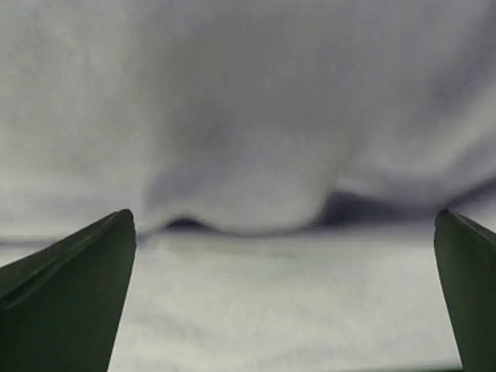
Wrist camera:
[request] Is the gripper pointing at the cloth near (222, 29) tightly enough, meaning within 0.9 inches? Yes or no?
[reply] no
[request] Along the approach direction, how far is the cloth near (222, 29) past the fingertips? Spell it out.
[reply] one inch
